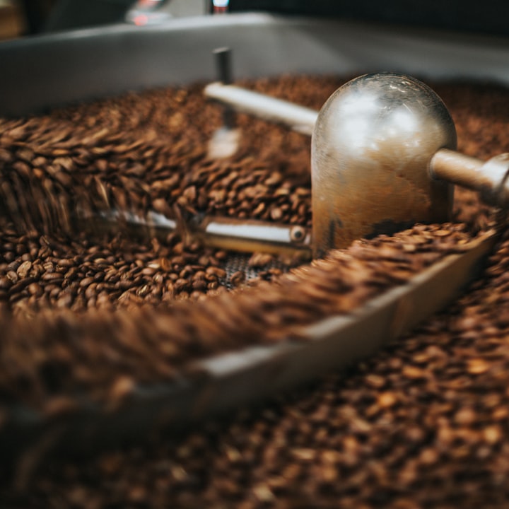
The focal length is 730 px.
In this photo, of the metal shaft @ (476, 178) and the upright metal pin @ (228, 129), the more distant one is the upright metal pin.
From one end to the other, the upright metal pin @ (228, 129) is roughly 12.4 cm.
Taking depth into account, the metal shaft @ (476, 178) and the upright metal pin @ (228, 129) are 41.4 cm apart.
